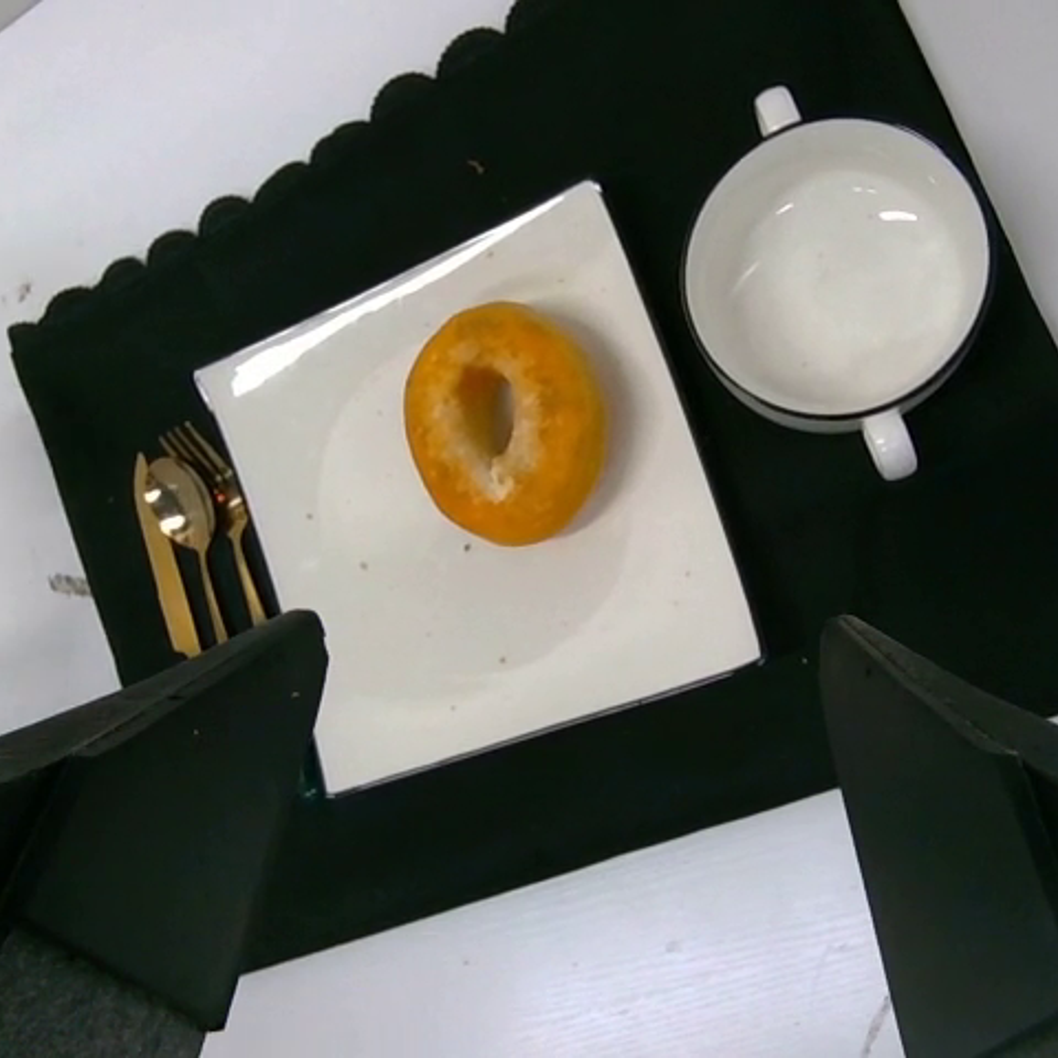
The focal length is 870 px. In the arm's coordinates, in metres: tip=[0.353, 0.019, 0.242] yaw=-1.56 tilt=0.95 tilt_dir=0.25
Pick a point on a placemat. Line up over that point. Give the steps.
Placemat: at (1010, 563)
Going straight down, the gripper lands at: (752, 590)
Offset right in the image ≈ 0.095 m
Offset up in the image ≈ 0.011 m
Image right, in the arm's axes = (cos(yaw), sin(yaw)) = (cos(-1.56), sin(-1.56)) = (0.011, -1.000)
Image up, in the arm's axes = (-sin(yaw), cos(yaw)) = (1.000, 0.011)
Move = offset right · image right + offset up · image up = 0.095 · (0.011, -1.000) + 0.011 · (1.000, 0.011) = (0.012, -0.095) m
Target = tip + move = (0.353, 0.019) + (0.012, -0.095) = (0.365, -0.076) m
Length of the move = √(0.012² + (-0.095)²) = 0.096 m
Lined up already (within 0.02 m)? 0.096 ≥ 0.02, so no
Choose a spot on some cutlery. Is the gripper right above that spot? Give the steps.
Cutlery: at (173, 596)
Going straight down, the gripper lands at: (752, 590)
Offset right in the image ≈ -0.294 m
Offset up in the image ≈ -0.008 m
Image right, in the arm's axes = (cos(yaw), sin(yaw)) = (cos(-1.56), sin(-1.56)) = (0.011, -1.000)
Image up, in the arm's axes = (-sin(yaw), cos(yaw)) = (1.000, 0.011)
Move = offset right · image right + offset up · image up = -0.294 · (0.011, -1.000) + (-0.008) · (1.000, 0.011) = (-0.011, 0.294) m
Target = tip + move = (0.353, 0.019) + (-0.011, 0.294) = (0.342, 0.313) m
Length of the move = √((-0.011)² + 0.294²) = 0.294 m
Lined up (within 0.02 m)? 0.294 ≥ 0.02, so no
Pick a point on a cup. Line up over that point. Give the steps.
Cup: at (838, 254)
Going straight down, the gripper lands at: (752, 590)
Offset right in the image ≈ 0.034 m
Offset up in the image ≈ 0.130 m
Image right, in the arm's axes = (cos(yaw), sin(yaw)) = (cos(-1.56), sin(-1.56)) = (0.011, -1.000)
Image up, in the arm's axes = (-sin(yaw), cos(yaw)) = (1.000, 0.011)
Move = offset right · image right + offset up · image up = 0.034 · (0.011, -1.000) + 0.130 · (1.000, 0.011) = (0.130, -0.033) m
Target = tip + move = (0.353, 0.019) + (0.130, -0.033) = (0.483, -0.014) m
Length of the move = √(0.130² + (-0.033)²) = 0.134 m
Lined up already (within 0.02 m)? 0.134 ≥ 0.02, so no
